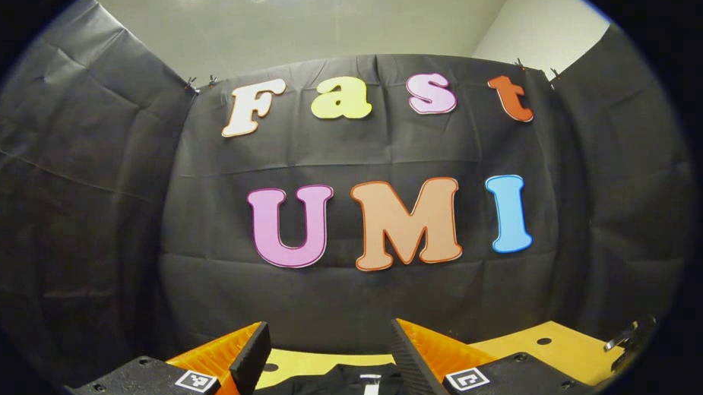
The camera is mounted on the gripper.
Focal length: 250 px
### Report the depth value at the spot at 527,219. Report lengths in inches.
24.9 inches

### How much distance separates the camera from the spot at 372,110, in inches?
31.4 inches

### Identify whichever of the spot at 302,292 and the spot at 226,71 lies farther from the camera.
the spot at 226,71

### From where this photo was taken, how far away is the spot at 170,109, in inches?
31.7 inches

